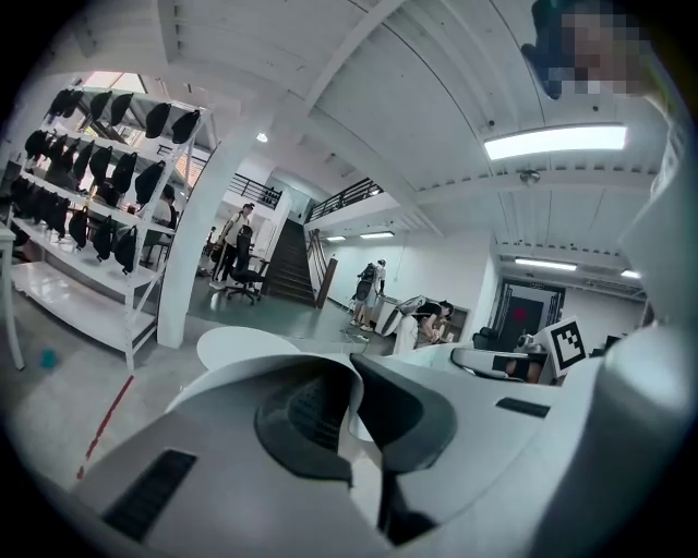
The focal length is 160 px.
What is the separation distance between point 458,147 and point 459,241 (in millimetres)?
1992

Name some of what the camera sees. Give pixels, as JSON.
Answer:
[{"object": "staircase", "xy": [289, 262]}]

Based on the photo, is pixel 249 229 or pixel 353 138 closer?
pixel 353 138

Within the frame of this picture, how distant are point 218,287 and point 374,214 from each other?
3303 millimetres

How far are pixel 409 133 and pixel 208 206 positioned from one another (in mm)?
2232

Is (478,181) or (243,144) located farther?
(478,181)

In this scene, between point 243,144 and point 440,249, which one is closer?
point 243,144

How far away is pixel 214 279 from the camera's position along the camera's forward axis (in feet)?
7.77

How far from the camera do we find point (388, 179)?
2.19 meters

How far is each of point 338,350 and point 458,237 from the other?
3135 millimetres

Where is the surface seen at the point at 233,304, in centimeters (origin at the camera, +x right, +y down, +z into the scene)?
(-165.0, 40.5, 209.1)

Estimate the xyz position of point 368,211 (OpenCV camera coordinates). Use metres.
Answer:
(0.431, -1.410, 3.430)

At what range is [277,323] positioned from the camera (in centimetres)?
211.1

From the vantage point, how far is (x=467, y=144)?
129.2cm

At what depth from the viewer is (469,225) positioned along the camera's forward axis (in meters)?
2.73

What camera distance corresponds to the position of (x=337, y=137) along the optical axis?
65.81 inches

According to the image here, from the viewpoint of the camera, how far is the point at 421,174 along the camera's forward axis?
2.08m

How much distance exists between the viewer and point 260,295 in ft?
9.55
